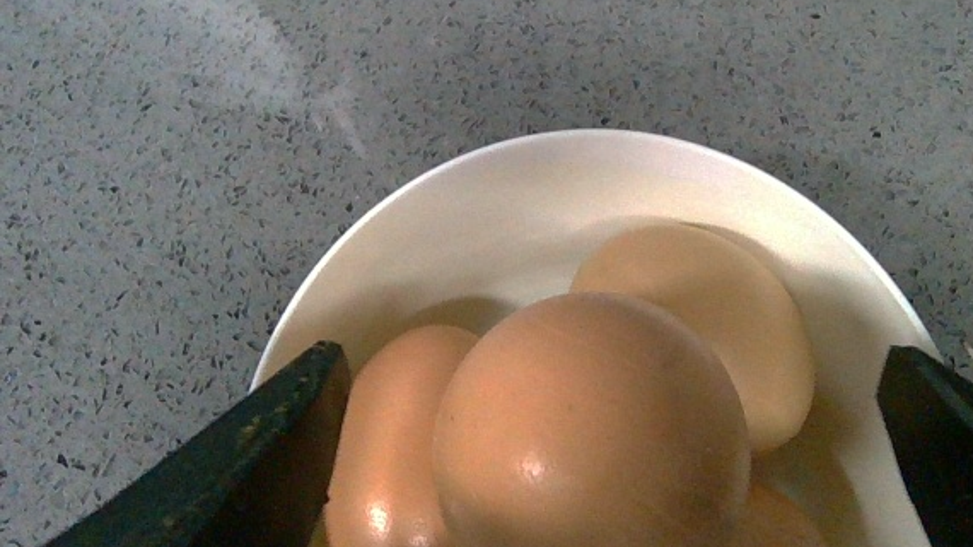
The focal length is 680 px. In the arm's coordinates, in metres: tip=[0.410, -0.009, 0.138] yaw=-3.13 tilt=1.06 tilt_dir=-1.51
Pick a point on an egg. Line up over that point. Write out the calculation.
Egg: pixel (593, 455)
Spot straight below the gripper: (600, 364)
Error right in the image ≈ -0.001 m
Error up in the image ≈ -0.016 m
Image right, in the arm's axes = (cos(yaw), sin(yaw)) = (cos(-3.13), sin(-3.13)) = (-1.000, -0.012)
Image up, in the arm's axes = (-sin(yaw), cos(yaw)) = (0.012, -1.000)
Move = error right × image right + error up × image up = -0.001 × (-1.000, -0.012) + (-0.016) × (0.012, -1.000) = (0.001, 0.016) m
Goal = tip + move = (0.410, -0.009) + (0.001, 0.016) = (0.411, 0.007) m
Length of the move = √(0.001² + 0.016²) = 0.016 m
Lined up to begin with (within 0.02 m)? 0.016 < 0.02, so yes
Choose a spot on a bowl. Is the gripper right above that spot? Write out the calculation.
Bowl: pixel (487, 236)
Spot straight below the gripper: (600, 364)
Error right in the image ≈ -0.024 m
Error up in the image ≈ 0.036 m
Image right, in the arm's axes = (cos(yaw), sin(yaw)) = (cos(-3.13), sin(-3.13)) = (-1.000, -0.012)
Image up, in the arm's axes = (-sin(yaw), cos(yaw)) = (0.012, -1.000)
Move = error right × image right + error up × image up = -0.024 × (-1.000, -0.012) + 0.036 × (0.012, -1.000) = (0.024, -0.036) m
Goal = tip + move = (0.410, -0.009) + (0.024, -0.036) = (0.434, -0.045) m
Length of the move = √(0.024² + (-0.036)²) = 0.043 m
Lined up (within 0.02 m)? 0.043 ≥ 0.02, so no
